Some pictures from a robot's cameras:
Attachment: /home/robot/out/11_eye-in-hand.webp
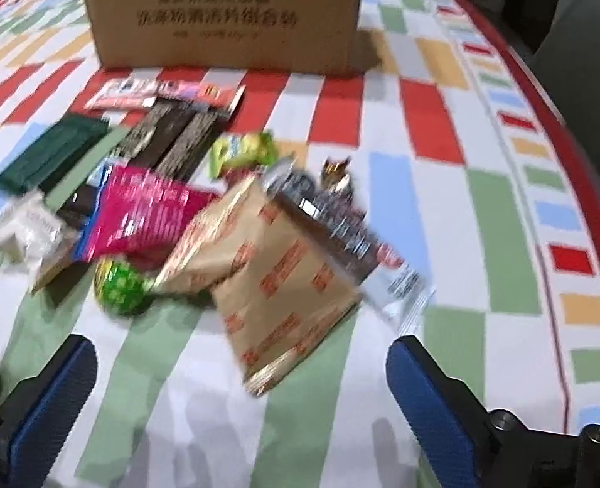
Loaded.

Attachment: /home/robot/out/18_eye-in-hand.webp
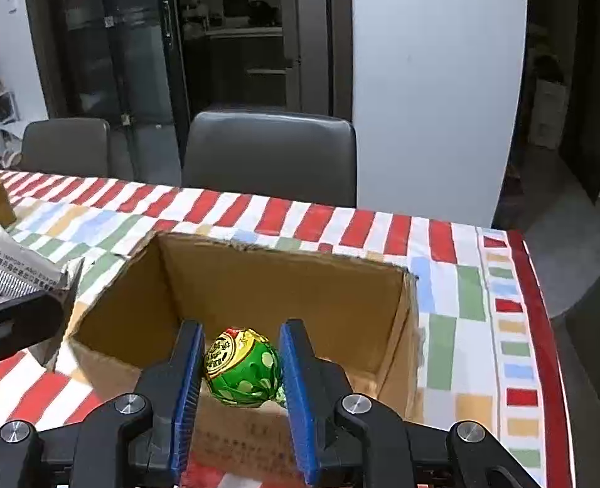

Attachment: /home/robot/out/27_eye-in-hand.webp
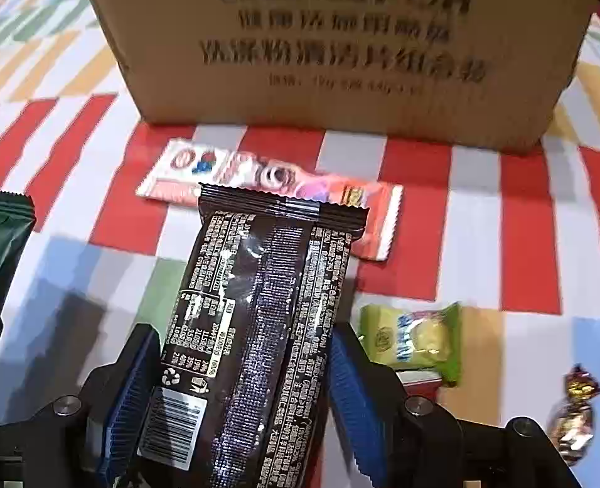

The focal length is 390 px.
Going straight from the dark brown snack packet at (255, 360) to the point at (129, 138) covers 17.2 cm.
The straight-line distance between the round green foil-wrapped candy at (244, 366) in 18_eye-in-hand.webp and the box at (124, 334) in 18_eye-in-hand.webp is 24.4 cm.
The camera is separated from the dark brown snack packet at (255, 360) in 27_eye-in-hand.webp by 10.9 cm.
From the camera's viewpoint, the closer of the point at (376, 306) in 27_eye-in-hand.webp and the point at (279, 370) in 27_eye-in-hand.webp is the point at (279, 370) in 27_eye-in-hand.webp.
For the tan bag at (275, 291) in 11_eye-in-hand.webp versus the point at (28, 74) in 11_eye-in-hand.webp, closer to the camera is the tan bag at (275, 291) in 11_eye-in-hand.webp.
